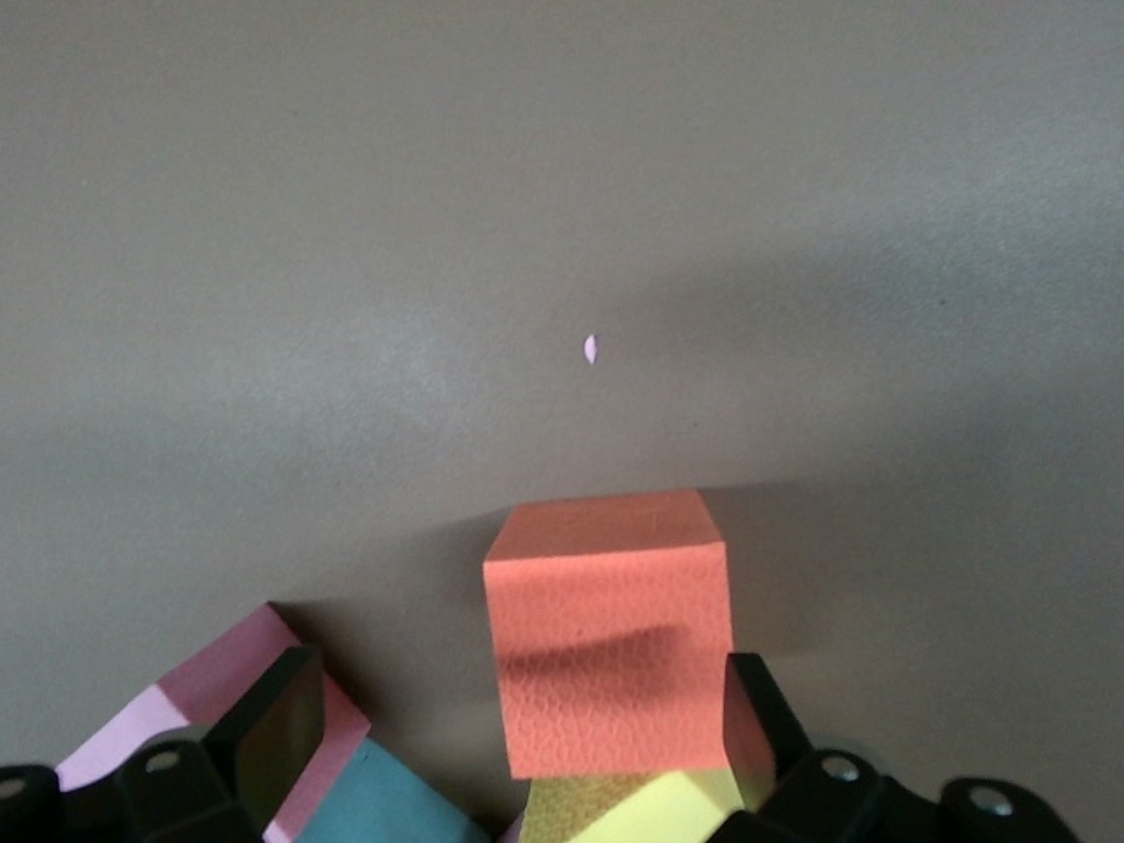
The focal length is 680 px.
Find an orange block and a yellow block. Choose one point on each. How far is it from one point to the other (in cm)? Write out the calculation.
Orange block: at (606, 589), depth ≈ 16.7 cm
Yellow block: at (670, 806), depth ≈ 17.7 cm
Difference across the image ≈ 6.2 cm
Depth difference = 17.7 - 16.7 = 1.0 cm
Distance = sqrt(difference across the image^2 + depth difference^2) = sqrt(6.2^2 + 1.0^2) = 6.3 cm
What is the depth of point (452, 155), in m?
0.217
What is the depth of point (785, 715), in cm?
12.1
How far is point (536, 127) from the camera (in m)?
0.214
